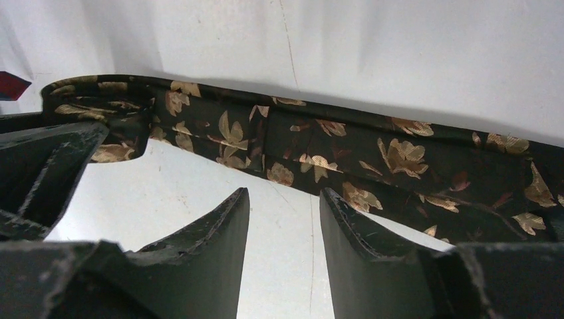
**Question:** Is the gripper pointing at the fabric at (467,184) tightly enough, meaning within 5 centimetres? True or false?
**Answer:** false

